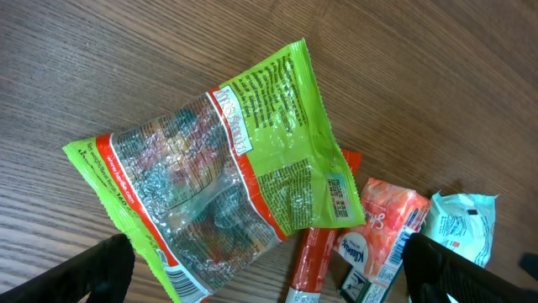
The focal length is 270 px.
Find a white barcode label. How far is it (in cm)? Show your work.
Position in the image: (392, 261)
Edge pixels: (391, 265), (409, 228)
Apparent span = √((409 − 391)² + (265 − 228)²) = 41 px
Actual span ≈ 3.0 cm
Distance = focal length × actual span ÷ apparent span = 270 × 3.0 ÷ 41 = 19.8 cm
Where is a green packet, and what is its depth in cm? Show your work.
Position in the image: (224, 176)
Edge pixels: (119, 229), (331, 133)
Apparent span = √((331 − 119)² + (229 − 133)²) = 233 px
Actual span ≈ 15.7 cm
Distance = focal length × actual span ÷ apparent span = 270 × 15.7 ÷ 233 = 18.2 cm
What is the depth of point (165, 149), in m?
0.166
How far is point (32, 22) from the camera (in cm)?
16.0
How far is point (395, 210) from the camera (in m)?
0.201
